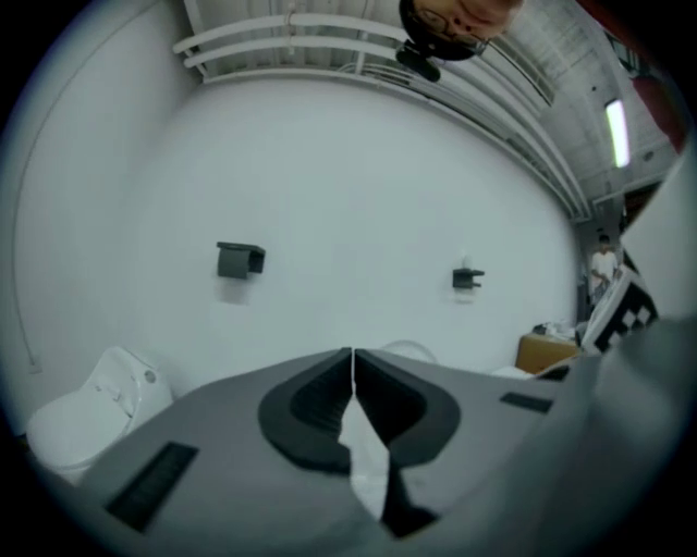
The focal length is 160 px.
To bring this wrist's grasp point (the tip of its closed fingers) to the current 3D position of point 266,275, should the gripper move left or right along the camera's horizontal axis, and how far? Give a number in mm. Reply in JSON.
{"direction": "left", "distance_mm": 362}

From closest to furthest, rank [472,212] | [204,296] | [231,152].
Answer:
[204,296] < [231,152] < [472,212]

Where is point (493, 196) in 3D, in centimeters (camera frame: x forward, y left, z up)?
(101.4, -118.2, 65.3)

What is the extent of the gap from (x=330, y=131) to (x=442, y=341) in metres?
1.359

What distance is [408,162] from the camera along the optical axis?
2.847 ft

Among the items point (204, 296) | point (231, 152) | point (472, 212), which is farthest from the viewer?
point (472, 212)

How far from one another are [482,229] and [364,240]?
879mm

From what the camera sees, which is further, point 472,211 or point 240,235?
point 472,211

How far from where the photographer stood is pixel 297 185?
72.8 cm

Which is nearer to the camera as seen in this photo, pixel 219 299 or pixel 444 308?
pixel 219 299

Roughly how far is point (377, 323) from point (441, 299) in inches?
14.76

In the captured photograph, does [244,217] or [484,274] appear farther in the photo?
[484,274]

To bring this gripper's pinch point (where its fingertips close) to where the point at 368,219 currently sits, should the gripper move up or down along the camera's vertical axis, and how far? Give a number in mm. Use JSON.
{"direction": "up", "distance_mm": 328}

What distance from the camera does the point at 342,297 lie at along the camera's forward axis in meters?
0.702

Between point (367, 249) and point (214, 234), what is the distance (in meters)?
0.726

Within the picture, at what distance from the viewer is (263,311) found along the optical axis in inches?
24.98

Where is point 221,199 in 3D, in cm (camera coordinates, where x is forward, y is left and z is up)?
(64.9, 63.1, 37.7)

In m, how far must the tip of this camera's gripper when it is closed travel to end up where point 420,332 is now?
0.759

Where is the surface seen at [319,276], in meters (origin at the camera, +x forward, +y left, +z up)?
(0.696, 0.128, -0.005)

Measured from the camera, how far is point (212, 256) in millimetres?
615

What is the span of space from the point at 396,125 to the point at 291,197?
93.7 cm

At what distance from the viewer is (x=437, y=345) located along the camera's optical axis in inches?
29.81

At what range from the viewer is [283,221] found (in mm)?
697

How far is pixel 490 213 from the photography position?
0.972 meters

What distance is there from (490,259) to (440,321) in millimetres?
604

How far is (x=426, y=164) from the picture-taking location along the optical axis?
89.4 cm

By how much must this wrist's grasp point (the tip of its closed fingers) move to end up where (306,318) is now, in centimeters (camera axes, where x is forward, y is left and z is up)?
(55.5, 18.8, -12.5)
